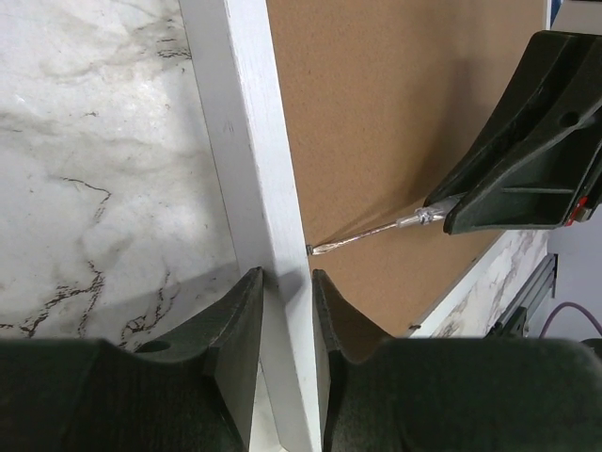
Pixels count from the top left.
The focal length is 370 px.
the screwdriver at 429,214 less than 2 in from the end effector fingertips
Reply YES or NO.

NO.

